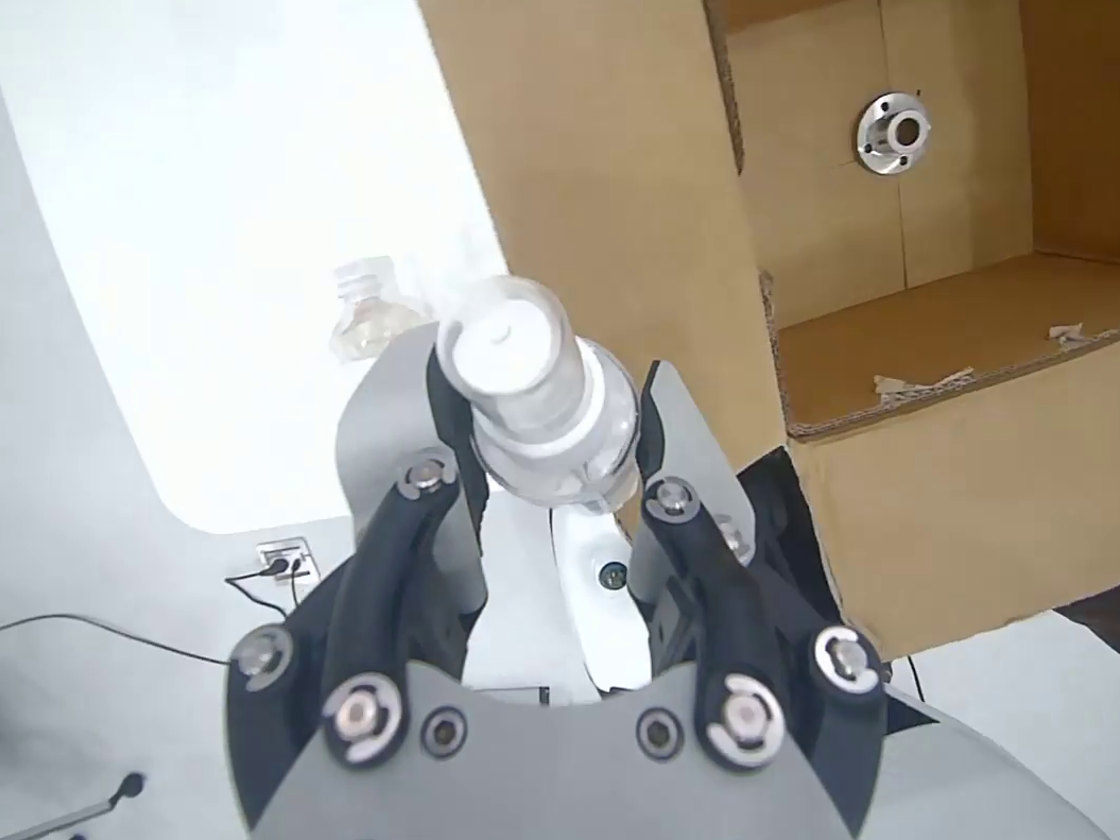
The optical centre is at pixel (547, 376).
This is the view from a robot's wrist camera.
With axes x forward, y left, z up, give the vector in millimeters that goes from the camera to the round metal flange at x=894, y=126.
(344, -238, 175)

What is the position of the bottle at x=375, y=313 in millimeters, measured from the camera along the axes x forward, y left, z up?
(362, 129, 44)

